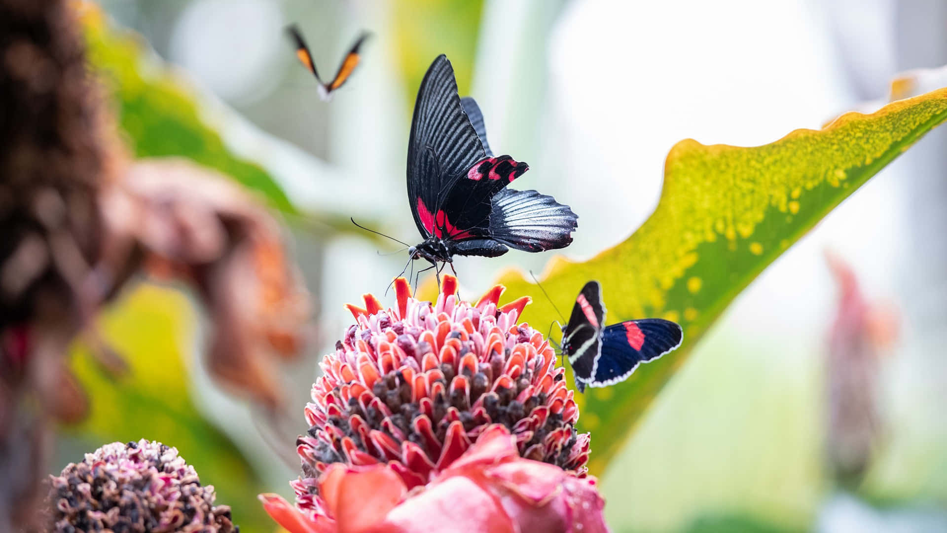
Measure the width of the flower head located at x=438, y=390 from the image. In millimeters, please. 88 mm
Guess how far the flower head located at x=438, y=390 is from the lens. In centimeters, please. 29.9 cm
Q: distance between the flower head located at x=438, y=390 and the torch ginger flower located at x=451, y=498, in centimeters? 4.0 cm
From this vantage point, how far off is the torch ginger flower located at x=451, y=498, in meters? 0.272 m
